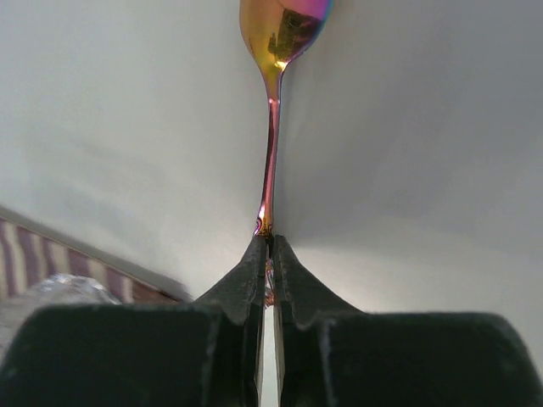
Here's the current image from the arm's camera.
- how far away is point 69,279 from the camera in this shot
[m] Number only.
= 0.187
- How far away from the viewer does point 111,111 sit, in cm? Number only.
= 14.7
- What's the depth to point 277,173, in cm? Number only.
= 13.8
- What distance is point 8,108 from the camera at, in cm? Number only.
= 16.2
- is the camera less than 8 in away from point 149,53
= Yes.
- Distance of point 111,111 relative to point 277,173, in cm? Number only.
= 8.0
